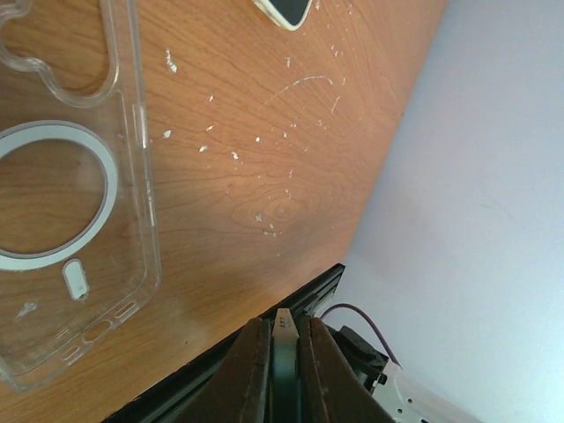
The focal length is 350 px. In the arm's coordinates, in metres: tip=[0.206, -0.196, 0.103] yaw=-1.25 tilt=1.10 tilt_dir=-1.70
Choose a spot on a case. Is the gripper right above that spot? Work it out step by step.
Case: at (81, 263)
Spot straight below the gripper: (60, 213)
Offset right in the picture: about -0.004 m
Offset up in the picture: about -0.028 m
Picture right, in the arm's axes = (cos(yaw), sin(yaw)) = (cos(-1.25), sin(-1.25)) = (0.315, -0.949)
Picture up, in the arm's axes = (-sin(yaw), cos(yaw)) = (0.949, 0.315)
Move = offset right * picture right + offset up * picture up = -0.004 * (0.315, -0.949) + (-0.028) * (0.949, 0.315) = (-0.028, -0.005) m
New position = tip + move = (0.206, -0.196) + (-0.028, -0.005) = (0.178, -0.201) m
Distance to move = sqrt((-0.028)^2 + (-0.005)^2) = 0.028 m
Lined up (within 0.02 m)? 0.028 >= 0.02, so no
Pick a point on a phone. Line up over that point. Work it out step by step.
Phone: at (285, 15)
Spot straight below the gripper: (60, 213)
Offset right in the picture: about 0.145 m
Offset up in the picture: about 0.030 m
Picture right, in the arm's axes = (cos(yaw), sin(yaw)) = (cos(-1.25), sin(-1.25)) = (0.315, -0.949)
Picture up, in the arm's axes = (-sin(yaw), cos(yaw)) = (0.949, 0.315)
Move = offset right * picture right + offset up * picture up = 0.145 * (0.315, -0.949) + 0.030 * (0.949, 0.315) = (0.074, -0.128) m
New position = tip + move = (0.206, -0.196) + (0.074, -0.128) = (0.280, -0.324) m
Distance to move = sqrt(0.074^2 + (-0.128)^2) = 0.148 m
Lined up to begin with (within 0.02 m)? 0.148 >= 0.02, so no
